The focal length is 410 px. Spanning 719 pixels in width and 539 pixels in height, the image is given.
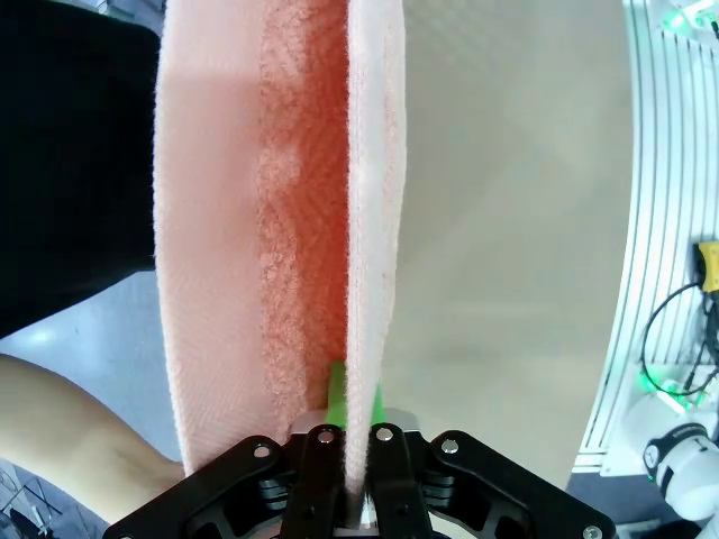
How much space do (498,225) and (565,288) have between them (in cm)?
11.7

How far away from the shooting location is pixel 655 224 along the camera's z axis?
0.541 metres

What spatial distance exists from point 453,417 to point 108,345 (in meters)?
1.738

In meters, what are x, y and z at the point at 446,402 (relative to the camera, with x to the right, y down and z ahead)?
(0.116, 0.167, 0.511)

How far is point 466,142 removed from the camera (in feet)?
1.461

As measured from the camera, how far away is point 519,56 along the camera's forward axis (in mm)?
413

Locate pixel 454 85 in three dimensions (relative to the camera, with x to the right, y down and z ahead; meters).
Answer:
(0.112, -0.223, 0.435)

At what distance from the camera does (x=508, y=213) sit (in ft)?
1.488

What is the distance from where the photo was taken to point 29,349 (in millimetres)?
1814

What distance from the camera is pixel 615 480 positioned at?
137.1 centimetres

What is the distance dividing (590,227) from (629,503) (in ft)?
5.816

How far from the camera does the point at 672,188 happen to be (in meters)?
0.524

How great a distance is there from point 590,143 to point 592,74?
8.9 centimetres

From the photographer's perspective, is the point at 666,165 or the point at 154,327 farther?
the point at 154,327

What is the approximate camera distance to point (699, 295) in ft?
1.788

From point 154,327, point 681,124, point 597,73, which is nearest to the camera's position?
point 597,73

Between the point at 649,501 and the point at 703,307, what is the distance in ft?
4.995

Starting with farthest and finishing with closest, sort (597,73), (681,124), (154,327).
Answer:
(154,327) > (681,124) > (597,73)

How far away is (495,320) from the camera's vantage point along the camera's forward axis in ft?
1.575

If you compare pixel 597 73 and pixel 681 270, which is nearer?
pixel 597 73

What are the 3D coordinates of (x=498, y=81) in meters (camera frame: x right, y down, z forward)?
(0.165, -0.229, 0.424)

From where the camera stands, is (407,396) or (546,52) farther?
(407,396)

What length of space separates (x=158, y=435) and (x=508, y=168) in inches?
75.58
